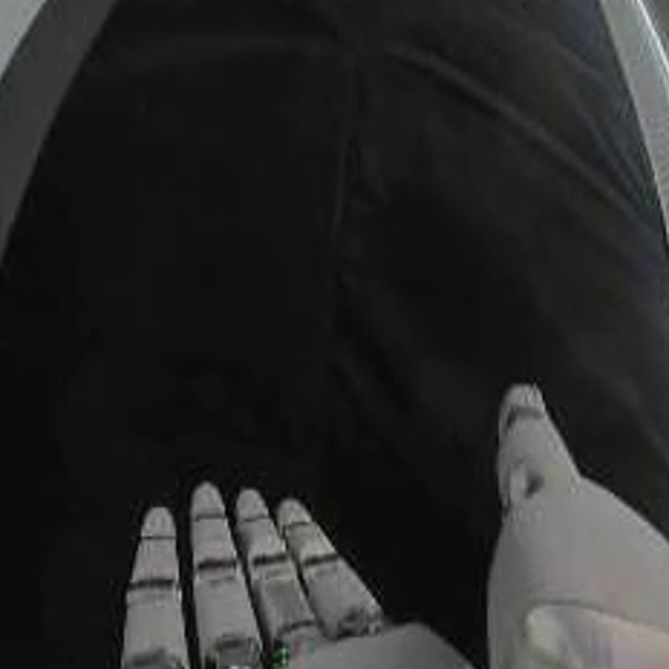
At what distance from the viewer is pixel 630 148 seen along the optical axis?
129.1cm

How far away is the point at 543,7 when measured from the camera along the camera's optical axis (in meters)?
1.39

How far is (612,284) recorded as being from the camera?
0.96 m

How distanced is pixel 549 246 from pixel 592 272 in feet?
0.58

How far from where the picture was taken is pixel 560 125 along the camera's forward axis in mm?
1112

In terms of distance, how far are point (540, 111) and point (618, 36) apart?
132.7cm

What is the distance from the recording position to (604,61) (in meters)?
1.47

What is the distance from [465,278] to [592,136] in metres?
0.92

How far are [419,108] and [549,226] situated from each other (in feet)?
1.39

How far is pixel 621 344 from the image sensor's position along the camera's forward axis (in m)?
0.90

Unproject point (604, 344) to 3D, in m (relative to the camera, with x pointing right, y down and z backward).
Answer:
(0.712, 0.001, -0.871)

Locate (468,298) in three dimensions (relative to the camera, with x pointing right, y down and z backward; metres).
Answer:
(0.273, -0.064, -0.765)

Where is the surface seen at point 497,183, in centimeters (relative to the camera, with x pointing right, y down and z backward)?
(40.2, -32.0, -91.1)

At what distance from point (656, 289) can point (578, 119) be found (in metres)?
0.57

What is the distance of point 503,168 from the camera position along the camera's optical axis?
3.066ft

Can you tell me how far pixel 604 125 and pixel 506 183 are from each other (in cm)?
79.1

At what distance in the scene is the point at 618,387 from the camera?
2.759 feet

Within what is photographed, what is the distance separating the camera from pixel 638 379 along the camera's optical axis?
34.75 inches
